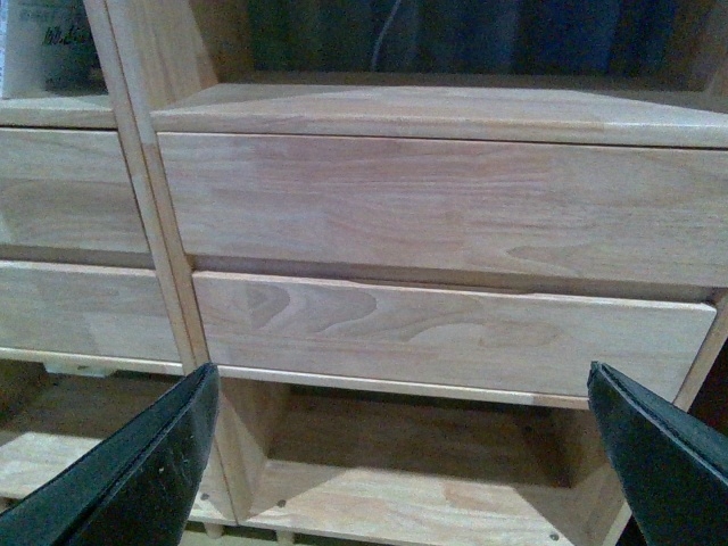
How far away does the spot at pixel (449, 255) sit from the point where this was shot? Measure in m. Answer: 0.451
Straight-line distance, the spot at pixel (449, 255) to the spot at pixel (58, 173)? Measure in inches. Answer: 16.2
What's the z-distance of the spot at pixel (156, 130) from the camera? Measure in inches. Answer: 16.6
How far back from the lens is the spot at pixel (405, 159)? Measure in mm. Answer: 404
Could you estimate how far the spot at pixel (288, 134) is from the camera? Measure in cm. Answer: 40.8
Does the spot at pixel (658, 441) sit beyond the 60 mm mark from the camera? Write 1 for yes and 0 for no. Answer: 1
